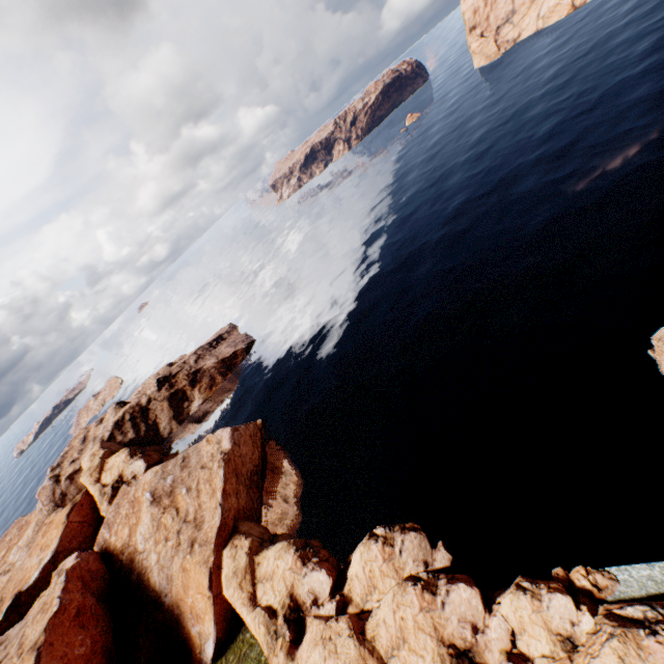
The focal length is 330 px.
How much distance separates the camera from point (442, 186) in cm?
7012

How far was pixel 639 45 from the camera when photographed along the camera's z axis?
58.1 metres

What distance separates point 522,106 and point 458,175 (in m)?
22.5

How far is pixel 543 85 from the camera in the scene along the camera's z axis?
237ft

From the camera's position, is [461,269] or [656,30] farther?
[656,30]

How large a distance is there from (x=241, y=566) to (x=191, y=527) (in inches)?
401

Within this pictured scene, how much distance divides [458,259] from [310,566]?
42.6 m

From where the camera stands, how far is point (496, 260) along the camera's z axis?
144 feet

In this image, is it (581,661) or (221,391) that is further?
(221,391)

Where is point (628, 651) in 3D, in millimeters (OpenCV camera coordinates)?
(13034, 14039, 14609)

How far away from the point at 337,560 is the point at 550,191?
52982 millimetres

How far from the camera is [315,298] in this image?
2852 inches

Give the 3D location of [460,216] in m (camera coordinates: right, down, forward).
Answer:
(22.17, -20.01, 57.44)

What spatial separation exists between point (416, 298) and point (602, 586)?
36.4m

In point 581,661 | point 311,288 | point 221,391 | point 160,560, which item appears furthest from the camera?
point 311,288

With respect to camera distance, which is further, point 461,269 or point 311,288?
point 311,288

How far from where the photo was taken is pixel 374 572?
26.3 meters

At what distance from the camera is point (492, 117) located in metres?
78.1

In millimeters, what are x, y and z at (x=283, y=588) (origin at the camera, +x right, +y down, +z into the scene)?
(-4066, 21644, 27984)

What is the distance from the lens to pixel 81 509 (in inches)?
2200

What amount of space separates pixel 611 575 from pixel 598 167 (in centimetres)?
4721

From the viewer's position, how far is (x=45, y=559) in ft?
164

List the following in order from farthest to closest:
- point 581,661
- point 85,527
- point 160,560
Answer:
point 85,527 → point 160,560 → point 581,661
